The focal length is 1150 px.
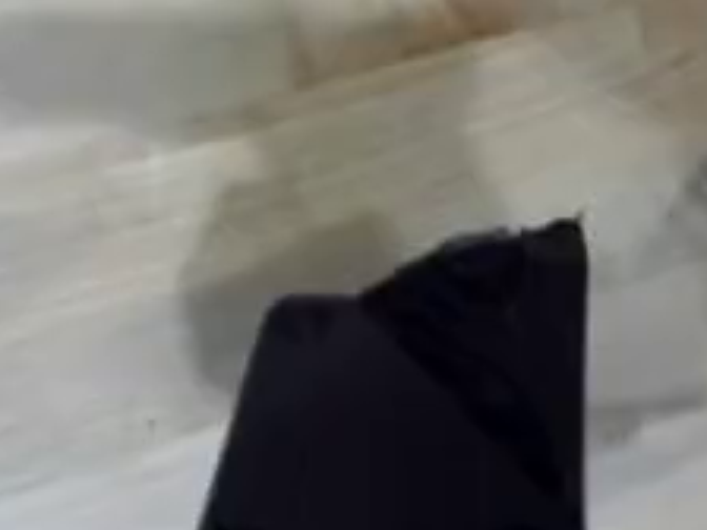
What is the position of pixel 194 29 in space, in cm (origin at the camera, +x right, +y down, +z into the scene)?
(-4.6, -7.0, 35.3)

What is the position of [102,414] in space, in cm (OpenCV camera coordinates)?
(-7.0, 4.3, 36.1)

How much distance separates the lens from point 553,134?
369 mm

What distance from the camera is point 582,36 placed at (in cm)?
36.8

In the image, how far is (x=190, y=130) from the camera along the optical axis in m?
0.356

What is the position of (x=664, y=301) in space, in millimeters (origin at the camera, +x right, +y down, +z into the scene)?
(105, 13, 380)

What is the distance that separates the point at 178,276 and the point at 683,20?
0.597 ft

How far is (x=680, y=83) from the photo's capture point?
373 mm

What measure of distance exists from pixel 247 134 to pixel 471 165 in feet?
0.228

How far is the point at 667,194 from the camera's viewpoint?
377mm

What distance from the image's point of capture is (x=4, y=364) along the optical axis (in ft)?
1.168

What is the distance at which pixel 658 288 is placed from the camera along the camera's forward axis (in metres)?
0.379

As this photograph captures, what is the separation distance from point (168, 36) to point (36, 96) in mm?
40

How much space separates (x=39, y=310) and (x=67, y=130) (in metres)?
0.052

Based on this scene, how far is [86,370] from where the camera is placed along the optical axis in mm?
359

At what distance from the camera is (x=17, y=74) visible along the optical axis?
34.9 cm
